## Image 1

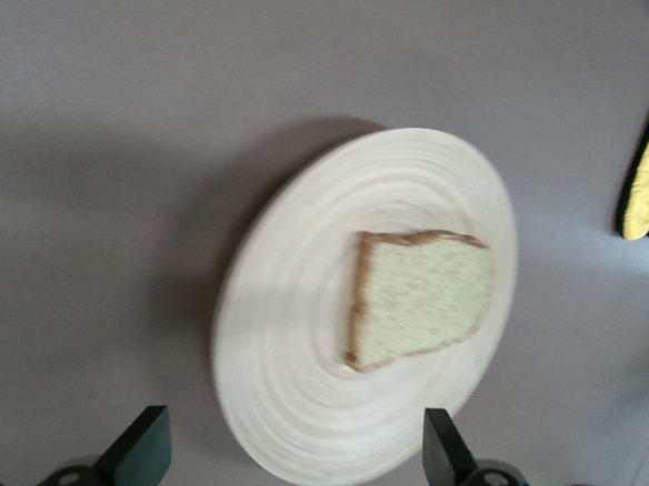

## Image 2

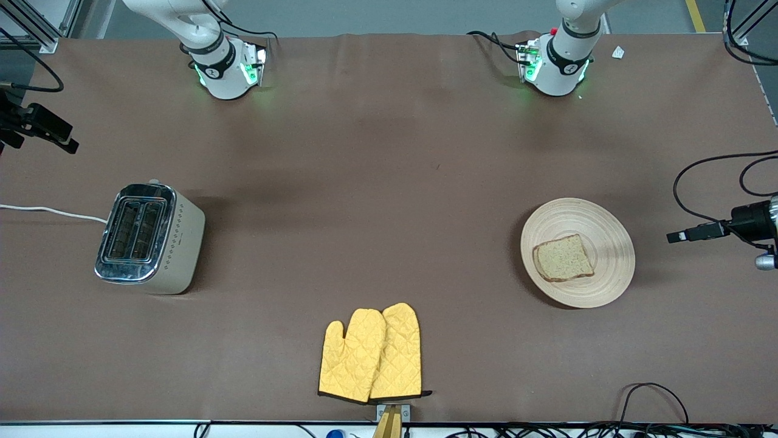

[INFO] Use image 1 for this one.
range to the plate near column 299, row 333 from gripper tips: 167 millimetres.
